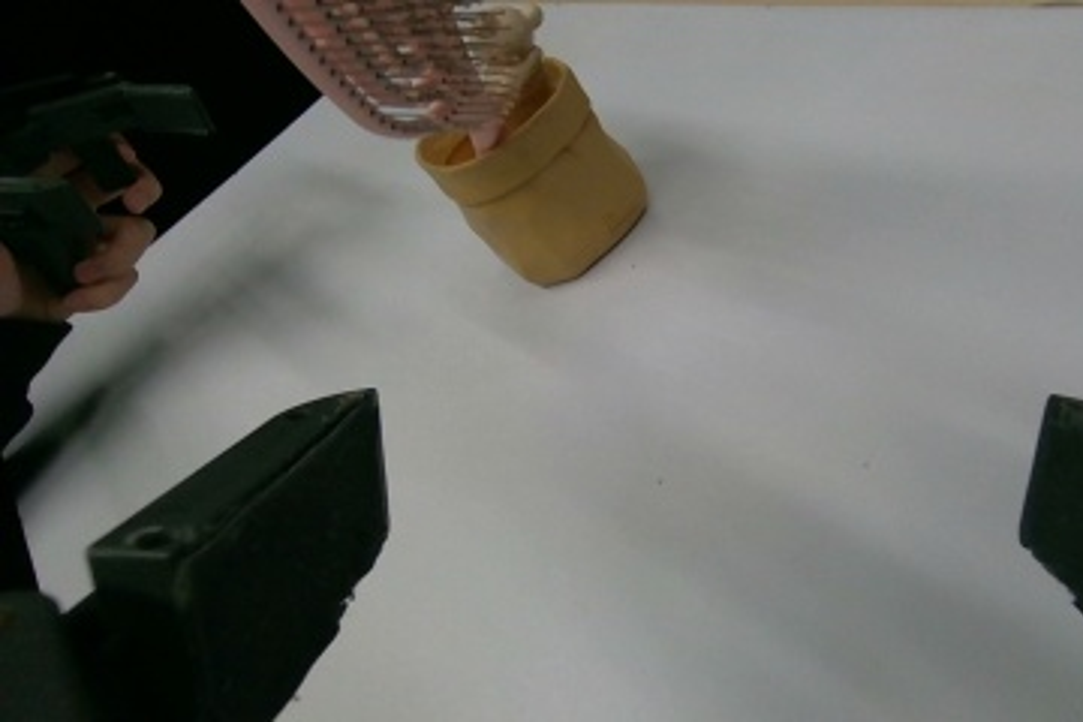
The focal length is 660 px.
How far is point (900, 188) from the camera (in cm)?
27.0
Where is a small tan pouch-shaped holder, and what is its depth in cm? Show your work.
Pixel: (546, 194)
Endpoints: (470, 228), (607, 135)
Size in pixels = √((607 - 470)² + (228 - 135)²) = 166 px
True size ≈ 7.4 cm
Distance = focal length · true size / size in pixels = 660 · 7.4 / 166 = 29.4 cm
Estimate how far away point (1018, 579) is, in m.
0.174
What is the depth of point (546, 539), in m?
0.239
